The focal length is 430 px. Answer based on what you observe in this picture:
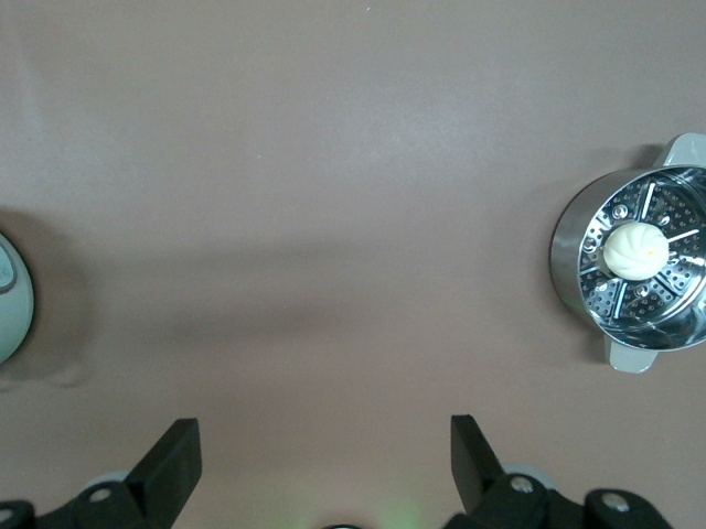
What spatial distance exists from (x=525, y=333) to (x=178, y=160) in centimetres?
54.8

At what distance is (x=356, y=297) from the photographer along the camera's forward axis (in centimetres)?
61.3

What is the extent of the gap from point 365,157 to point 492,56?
0.681 ft

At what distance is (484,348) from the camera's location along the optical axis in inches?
24.69

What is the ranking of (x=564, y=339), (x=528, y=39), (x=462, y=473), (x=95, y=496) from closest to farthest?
(x=95, y=496), (x=462, y=473), (x=528, y=39), (x=564, y=339)

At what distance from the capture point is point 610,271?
23.79 inches

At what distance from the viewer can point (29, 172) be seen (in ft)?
1.910

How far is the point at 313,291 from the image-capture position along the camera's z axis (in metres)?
0.612

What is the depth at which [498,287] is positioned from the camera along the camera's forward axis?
60.9 cm

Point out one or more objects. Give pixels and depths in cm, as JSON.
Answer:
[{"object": "pot", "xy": [9, 298], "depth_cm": 54.2}]

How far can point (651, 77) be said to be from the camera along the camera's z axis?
553mm

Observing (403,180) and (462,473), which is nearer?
(462,473)

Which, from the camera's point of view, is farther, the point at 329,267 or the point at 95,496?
the point at 329,267

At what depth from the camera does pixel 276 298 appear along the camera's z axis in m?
0.614

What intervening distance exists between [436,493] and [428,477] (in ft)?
0.102

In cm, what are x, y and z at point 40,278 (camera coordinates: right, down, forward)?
(-45.6, 1.7, 61.1)

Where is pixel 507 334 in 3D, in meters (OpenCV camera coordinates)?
(0.222, 0.100, 0.623)

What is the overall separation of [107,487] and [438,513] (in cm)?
69.6
